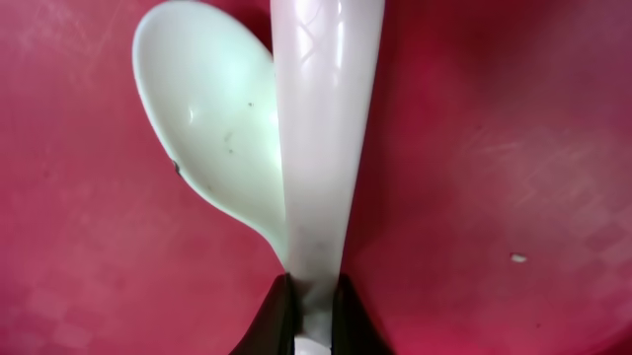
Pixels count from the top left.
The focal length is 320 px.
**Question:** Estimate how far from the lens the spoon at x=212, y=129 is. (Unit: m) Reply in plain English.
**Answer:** From where the picture was taken, the spoon at x=212, y=129 is about 0.076 m away.

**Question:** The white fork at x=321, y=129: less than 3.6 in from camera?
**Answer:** yep

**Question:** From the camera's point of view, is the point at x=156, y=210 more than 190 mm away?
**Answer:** nope

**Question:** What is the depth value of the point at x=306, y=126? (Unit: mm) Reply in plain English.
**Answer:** The z-distance from the camera to the point at x=306, y=126 is 70 mm.

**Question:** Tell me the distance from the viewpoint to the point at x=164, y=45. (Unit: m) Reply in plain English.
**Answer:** From where the picture was taken, the point at x=164, y=45 is about 0.067 m away.

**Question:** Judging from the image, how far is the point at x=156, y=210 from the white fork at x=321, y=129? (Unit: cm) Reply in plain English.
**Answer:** The vector from the point at x=156, y=210 to the white fork at x=321, y=129 has a length of 6.0 cm.

